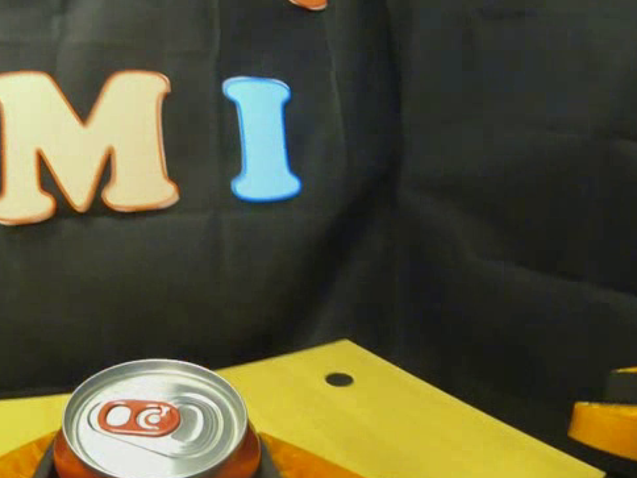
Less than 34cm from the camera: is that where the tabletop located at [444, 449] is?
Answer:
no
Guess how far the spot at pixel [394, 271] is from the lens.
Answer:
around 103.1cm
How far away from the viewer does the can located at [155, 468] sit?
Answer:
around 9.1cm
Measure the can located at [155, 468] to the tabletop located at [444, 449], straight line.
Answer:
around 63.8cm
